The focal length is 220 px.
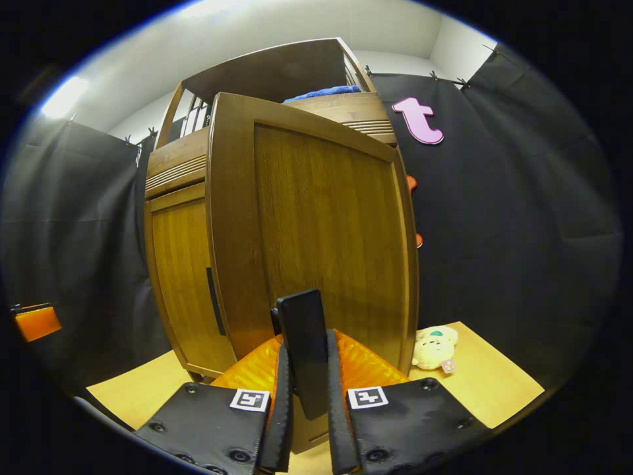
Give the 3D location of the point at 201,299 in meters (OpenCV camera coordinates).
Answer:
(-0.237, 0.145, 0.374)

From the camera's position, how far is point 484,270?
69.5 cm

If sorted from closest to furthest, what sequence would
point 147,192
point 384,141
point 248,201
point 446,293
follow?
point 248,201 < point 384,141 < point 147,192 < point 446,293

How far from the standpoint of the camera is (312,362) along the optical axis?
109mm

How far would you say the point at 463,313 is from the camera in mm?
718

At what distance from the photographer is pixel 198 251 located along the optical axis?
374mm

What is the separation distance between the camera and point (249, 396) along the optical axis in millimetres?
59

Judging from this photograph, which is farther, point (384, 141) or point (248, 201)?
point (384, 141)

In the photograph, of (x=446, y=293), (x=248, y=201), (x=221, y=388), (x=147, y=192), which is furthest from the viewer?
(x=446, y=293)

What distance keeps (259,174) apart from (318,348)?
0.15 metres

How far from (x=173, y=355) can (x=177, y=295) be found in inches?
21.32

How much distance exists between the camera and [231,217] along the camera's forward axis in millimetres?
142

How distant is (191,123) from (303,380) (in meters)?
0.71

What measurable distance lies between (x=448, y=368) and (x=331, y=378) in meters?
0.58

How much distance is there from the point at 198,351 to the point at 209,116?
2.461 feet

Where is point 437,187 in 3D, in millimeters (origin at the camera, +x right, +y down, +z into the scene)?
(496, -232, 741)

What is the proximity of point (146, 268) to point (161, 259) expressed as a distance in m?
0.85

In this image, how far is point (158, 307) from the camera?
389 millimetres

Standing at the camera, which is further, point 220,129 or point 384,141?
point 384,141

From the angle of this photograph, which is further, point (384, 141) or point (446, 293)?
point (446, 293)

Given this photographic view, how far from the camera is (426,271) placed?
763 millimetres

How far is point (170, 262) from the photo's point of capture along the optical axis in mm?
382

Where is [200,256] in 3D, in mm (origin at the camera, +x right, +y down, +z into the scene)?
(-230, 43, 373)
